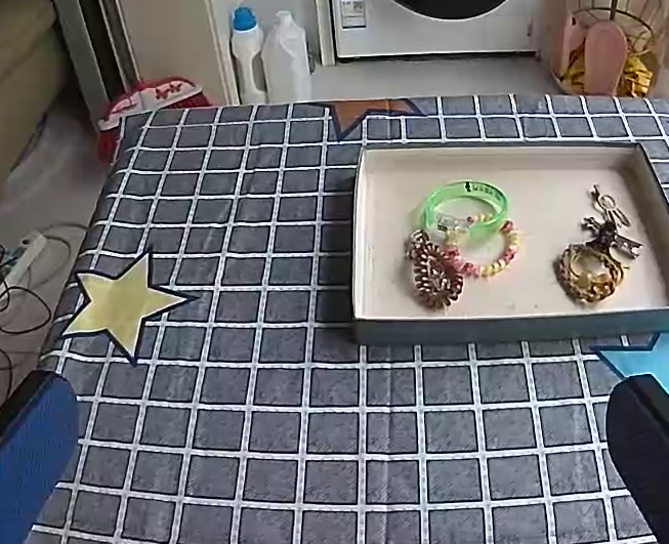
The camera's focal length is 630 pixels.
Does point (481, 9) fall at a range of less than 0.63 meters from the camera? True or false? False
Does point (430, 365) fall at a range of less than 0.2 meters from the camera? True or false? False
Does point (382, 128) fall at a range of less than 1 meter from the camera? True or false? True
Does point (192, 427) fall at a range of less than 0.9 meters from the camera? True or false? True
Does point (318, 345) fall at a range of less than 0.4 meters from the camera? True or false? False
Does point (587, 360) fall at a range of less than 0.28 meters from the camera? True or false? False
